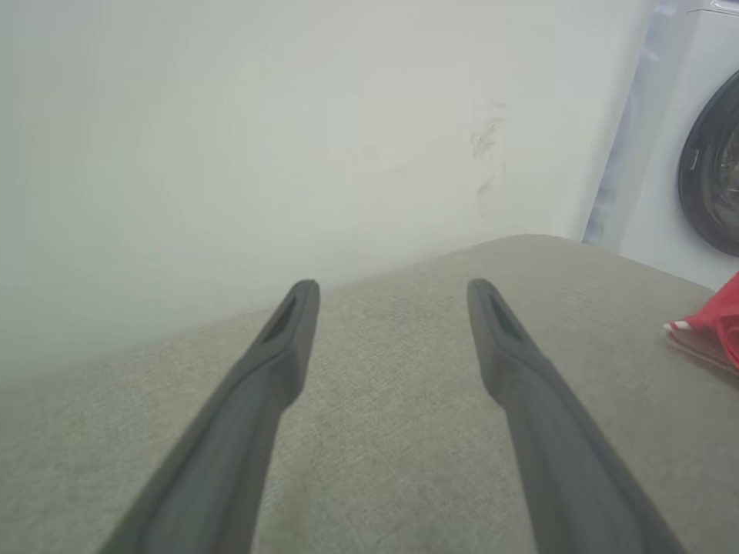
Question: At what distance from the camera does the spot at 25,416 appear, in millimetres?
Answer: 226 millimetres.

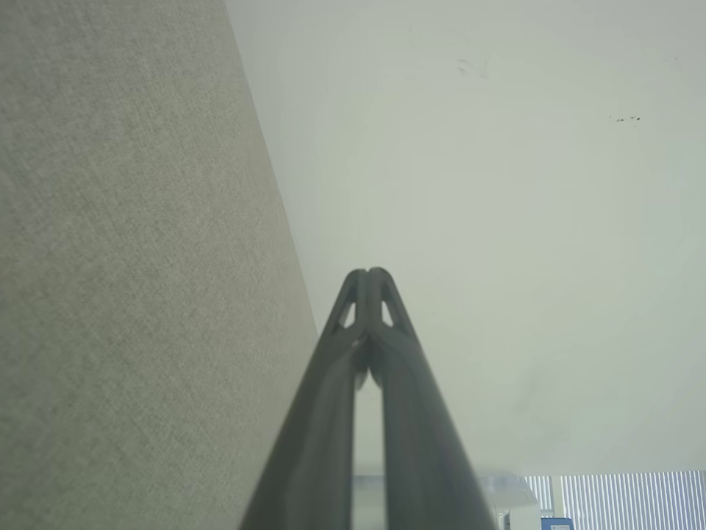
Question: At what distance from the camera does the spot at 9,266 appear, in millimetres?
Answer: 137 millimetres.

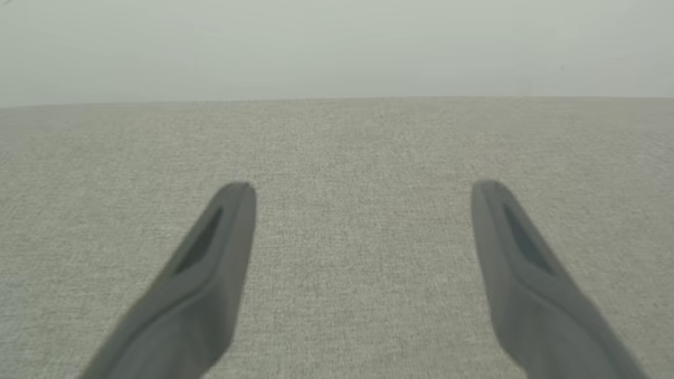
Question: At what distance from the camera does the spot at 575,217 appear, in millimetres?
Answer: 313 millimetres.

